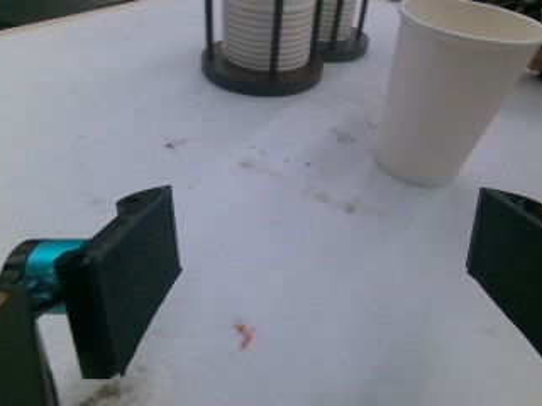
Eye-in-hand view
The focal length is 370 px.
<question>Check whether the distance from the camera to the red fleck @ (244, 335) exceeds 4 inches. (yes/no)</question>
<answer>yes</answer>
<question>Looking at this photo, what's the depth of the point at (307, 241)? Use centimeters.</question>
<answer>18.4 centimeters</answer>
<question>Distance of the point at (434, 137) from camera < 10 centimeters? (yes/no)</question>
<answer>no</answer>
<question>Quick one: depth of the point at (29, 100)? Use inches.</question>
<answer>10.7 inches</answer>
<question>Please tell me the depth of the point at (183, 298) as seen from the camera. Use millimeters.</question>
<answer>156 millimeters</answer>
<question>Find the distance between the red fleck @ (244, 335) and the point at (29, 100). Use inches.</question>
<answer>9.5 inches</answer>
